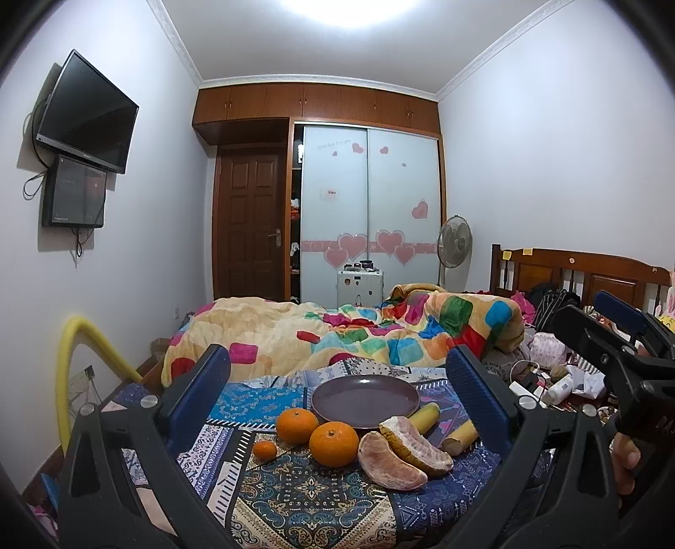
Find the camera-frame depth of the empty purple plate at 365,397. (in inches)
17.6 inches
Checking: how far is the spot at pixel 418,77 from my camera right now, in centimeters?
195.6 centimeters
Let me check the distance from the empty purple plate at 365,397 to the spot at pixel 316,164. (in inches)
85.1 inches
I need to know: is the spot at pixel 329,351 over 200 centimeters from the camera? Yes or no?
no
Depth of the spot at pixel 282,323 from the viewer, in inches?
37.9 inches
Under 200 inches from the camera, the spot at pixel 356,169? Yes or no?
yes
